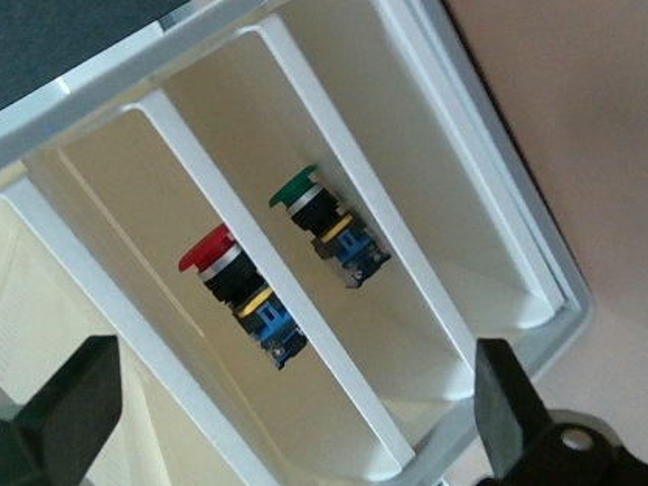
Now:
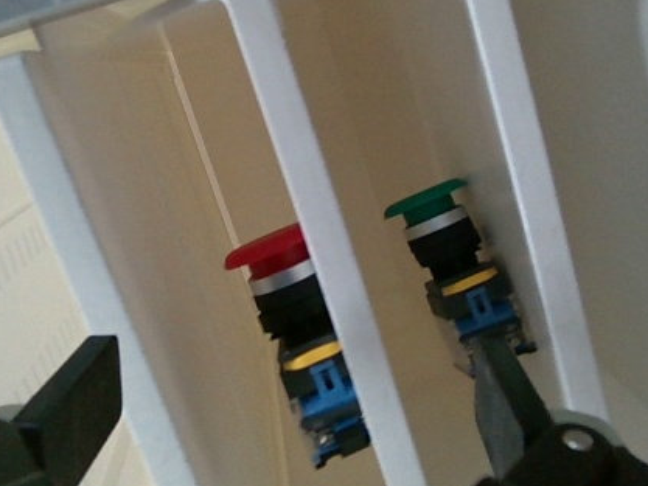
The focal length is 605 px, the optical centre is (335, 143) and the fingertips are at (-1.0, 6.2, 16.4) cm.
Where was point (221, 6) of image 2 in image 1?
[139, 111]
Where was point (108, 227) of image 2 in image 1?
[108, 264]
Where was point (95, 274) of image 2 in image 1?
[112, 293]
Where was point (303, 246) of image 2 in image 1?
[228, 237]
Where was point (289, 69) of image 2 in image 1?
[191, 135]
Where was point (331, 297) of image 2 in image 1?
[257, 260]
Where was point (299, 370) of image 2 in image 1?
[249, 314]
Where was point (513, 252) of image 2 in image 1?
[358, 203]
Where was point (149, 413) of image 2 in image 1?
[169, 367]
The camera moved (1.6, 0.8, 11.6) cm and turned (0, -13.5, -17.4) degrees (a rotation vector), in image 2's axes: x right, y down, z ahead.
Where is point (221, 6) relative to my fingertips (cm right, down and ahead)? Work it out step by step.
Same point in image 1: (139, 111)
Lens distortion: small
With the camera's turn undone = (139, 111) rotated by (0, 13.5, 17.4) degrees = (303, 79)
Disparity in x = 303 − 221 = 82 px
Pixels from centre = 303 − 335 = -32 px
Depth = (focal length × move right − pixels from centre × move ahead) ÷ disparity = (605 × 1.6 − (-32) × 11.6) ÷ 82 = (968 − (-371.2)) ÷ 82 = 1339.2 ÷ 82 = 16.3 cm
Right of the camera = (x − centre x) × depth ÷ focal length = (221 − 335) × 16.3 ÷ 605 = -3.1 cm
Down from the camera = (y − centre y) × depth ÷ focal length = (6 − 143) × 16.3 ÷ 605 = -3.7 cm
From the fingertips = (right, down, depth) − fingertips = (-3.1, -3.7, 16.3) − (-1.0, 6.2, 16.4) = (-2.1, -9.9, -0.1) cm
Is that point where the fingertips would close? no
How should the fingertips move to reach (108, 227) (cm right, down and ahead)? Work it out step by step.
Same point in image 1: (108, 264)
Lens distortion: small
With the camera's turn undone = (108, 264) rotated by (0, 13.5, 17.4) degrees = (234, 208)
Disparity in x = 234 − 108 = 126 px
Pixels from centre = 234 − 335 = -101 px
Depth = (focal length × move right − pixels from centre × move ahead) ÷ disparity = (605 × 1.6 − (-101) × 11.6) ÷ 126 = (968 − (-1171.6)) ÷ 126 = 2139.6 ÷ 126 = 17.0 cm
Right of the camera = (x − centre x) × depth ÷ focal length = (108 − 335) × 17.0 ÷ 605 = -6.4 cm
Down from the camera = (y − centre y) × depth ÷ focal length = (227 − 143) × 17.0 ÷ 605 = 2.4 cm
From the fingertips = (right, down, depth) − fingertips = (-6.4, 2.4, 17.0) − (-1.0, 6.2, 16.4) = (-5.4, -3.8, 0.6) cm
Is that point where the fingertips would close? no
